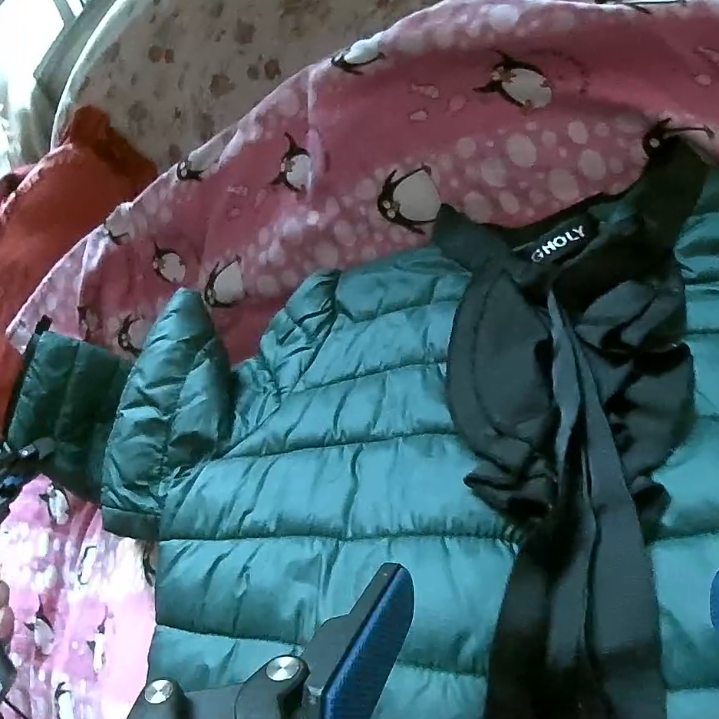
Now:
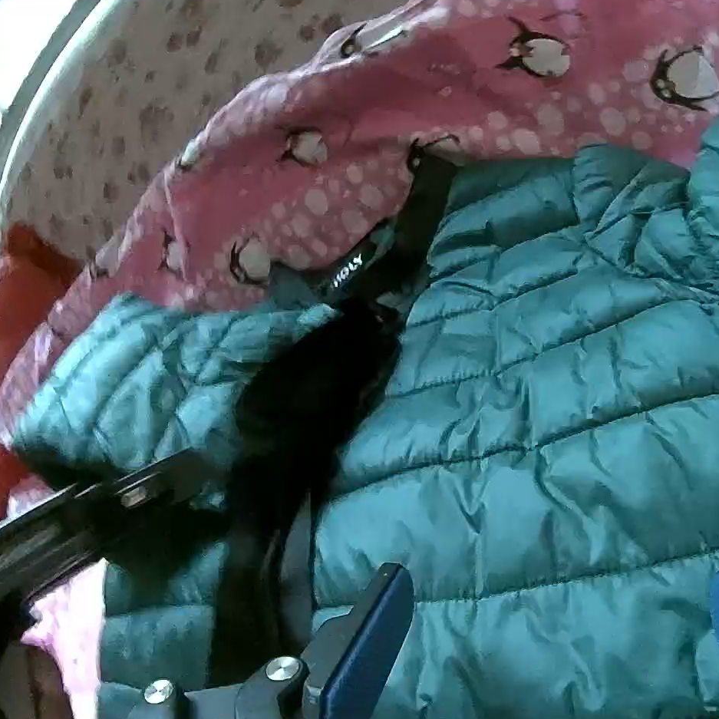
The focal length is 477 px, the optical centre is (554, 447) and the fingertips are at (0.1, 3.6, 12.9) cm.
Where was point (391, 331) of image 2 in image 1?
[673, 334]
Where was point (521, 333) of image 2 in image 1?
out of view
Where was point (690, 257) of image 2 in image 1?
out of view
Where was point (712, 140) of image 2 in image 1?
out of view
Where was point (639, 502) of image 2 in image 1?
out of view
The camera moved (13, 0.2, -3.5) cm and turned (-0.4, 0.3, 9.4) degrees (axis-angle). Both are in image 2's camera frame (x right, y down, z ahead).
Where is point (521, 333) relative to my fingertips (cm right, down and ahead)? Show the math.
In image 1: out of view, so can't triangulate
Estimated depth ≈ 21.1 cm
Right of the camera ≈ -1.5 cm
Down from the camera ≈ -5.2 cm
From the fingertips = (right, down, depth) - fingertips = (-1.5, -5.2, 21.1) - (0.1, 3.6, 12.9) = (-1.6, -8.8, 8.2) cm
If I closed now, would that point be between the fingertips? no
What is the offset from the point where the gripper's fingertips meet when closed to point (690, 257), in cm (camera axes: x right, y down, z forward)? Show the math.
In image 1: out of view, so can't triangulate
Estimated depth ≈ 17.6 cm
Right of the camera ≈ 5.5 cm
Down from the camera ≈ -7.7 cm
From the fingertips = (right, down, depth) - fingertips = (5.5, -7.7, 17.6) - (0.1, 3.6, 12.9) = (5.4, -11.3, 4.7) cm
If I closed now, would that point be between the fingertips? no
